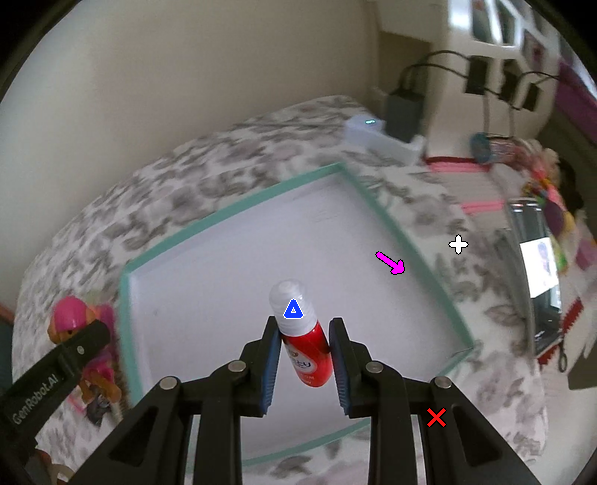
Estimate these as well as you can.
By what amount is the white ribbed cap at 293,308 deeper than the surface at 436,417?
4.6 cm.
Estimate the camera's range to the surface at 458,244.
20.2 cm.
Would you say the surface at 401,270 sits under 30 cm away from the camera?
Yes.
